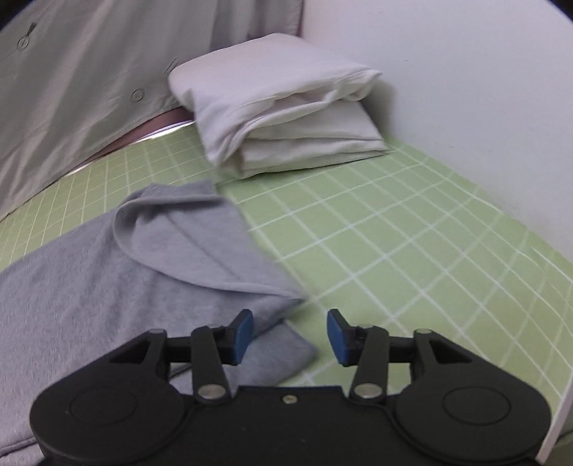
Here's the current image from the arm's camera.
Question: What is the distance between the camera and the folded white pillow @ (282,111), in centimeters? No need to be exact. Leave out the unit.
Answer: 27

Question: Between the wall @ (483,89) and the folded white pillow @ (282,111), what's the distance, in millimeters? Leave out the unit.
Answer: 263

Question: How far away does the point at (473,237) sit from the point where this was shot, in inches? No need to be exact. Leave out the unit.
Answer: 10

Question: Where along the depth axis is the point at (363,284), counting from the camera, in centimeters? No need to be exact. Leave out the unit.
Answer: 21

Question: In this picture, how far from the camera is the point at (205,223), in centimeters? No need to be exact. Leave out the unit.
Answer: 25

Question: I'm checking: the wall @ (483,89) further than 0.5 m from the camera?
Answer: no

